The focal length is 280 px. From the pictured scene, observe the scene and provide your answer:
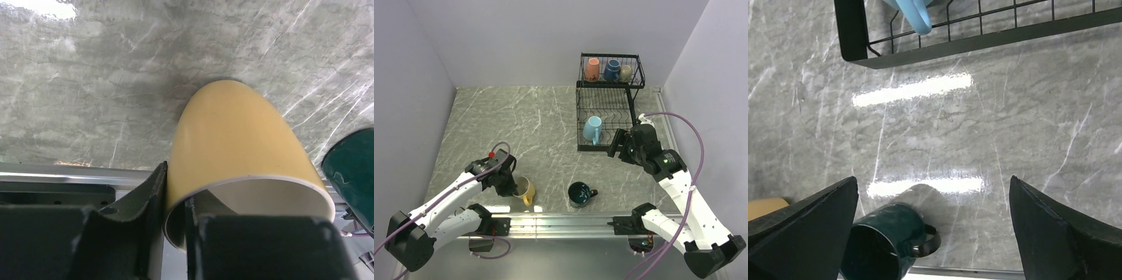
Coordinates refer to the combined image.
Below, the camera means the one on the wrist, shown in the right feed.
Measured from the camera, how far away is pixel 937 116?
13.72 inches

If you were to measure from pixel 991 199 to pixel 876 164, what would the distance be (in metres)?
0.164

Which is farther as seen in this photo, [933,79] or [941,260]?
[941,260]

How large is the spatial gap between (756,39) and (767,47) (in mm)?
26

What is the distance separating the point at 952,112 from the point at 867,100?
12.2cm

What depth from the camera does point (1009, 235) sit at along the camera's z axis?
0.333m

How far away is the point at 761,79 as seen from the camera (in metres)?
0.444

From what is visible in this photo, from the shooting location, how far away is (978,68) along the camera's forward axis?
1.066 feet

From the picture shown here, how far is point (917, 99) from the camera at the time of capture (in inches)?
13.99

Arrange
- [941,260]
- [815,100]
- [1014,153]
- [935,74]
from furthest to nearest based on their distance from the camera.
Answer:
[815,100] → [941,260] → [935,74] → [1014,153]

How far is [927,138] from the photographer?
0.357m

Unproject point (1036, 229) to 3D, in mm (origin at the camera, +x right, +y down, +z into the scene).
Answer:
(38, 34, 102)

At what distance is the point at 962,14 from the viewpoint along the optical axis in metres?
0.324

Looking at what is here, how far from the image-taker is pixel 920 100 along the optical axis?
35.4 cm

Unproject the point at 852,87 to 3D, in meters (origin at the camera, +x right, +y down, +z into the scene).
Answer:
(-0.113, -0.072, 0.387)

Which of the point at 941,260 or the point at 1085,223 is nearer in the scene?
the point at 1085,223

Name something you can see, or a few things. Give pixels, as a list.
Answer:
- dark teal green cup [884, 246]
- black wire dish rack [993, 35]

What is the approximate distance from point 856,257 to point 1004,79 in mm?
279
